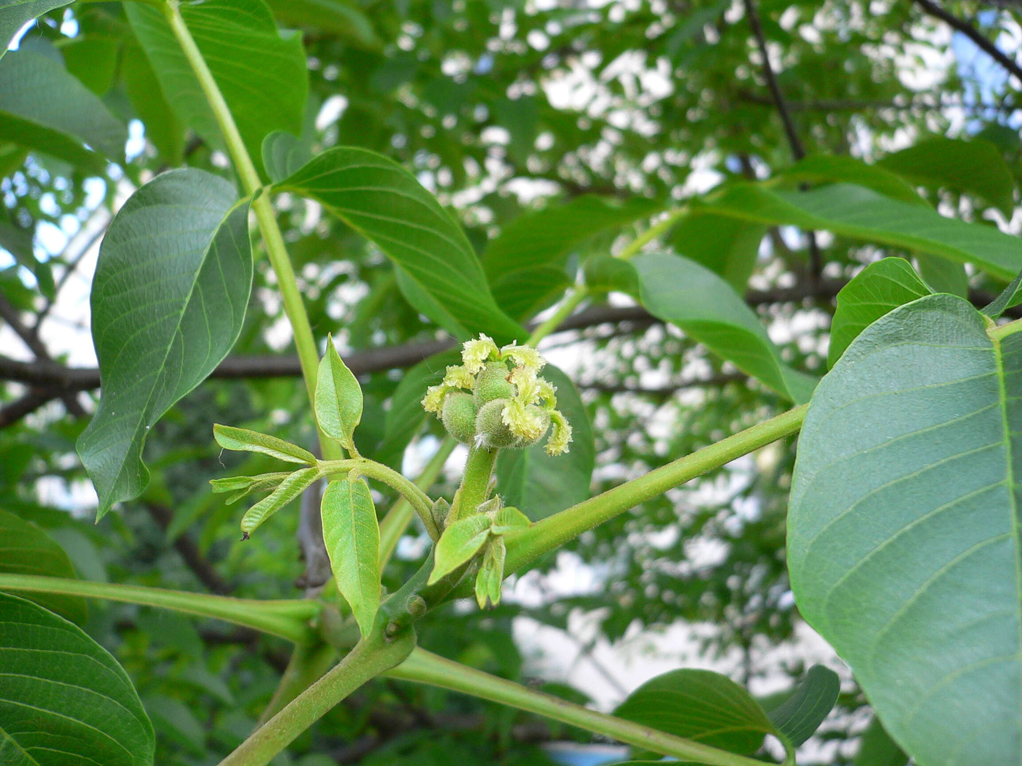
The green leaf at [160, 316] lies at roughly 273 mm from the camera.
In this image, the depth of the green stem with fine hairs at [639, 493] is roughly 224 mm.
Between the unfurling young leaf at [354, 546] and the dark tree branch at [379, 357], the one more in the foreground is the unfurling young leaf.
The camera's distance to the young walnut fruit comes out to 224 mm.
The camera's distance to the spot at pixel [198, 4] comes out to 340 mm.
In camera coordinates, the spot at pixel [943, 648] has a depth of 184 mm.
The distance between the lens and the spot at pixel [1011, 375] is 211 mm.
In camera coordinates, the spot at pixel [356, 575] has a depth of 205 mm.
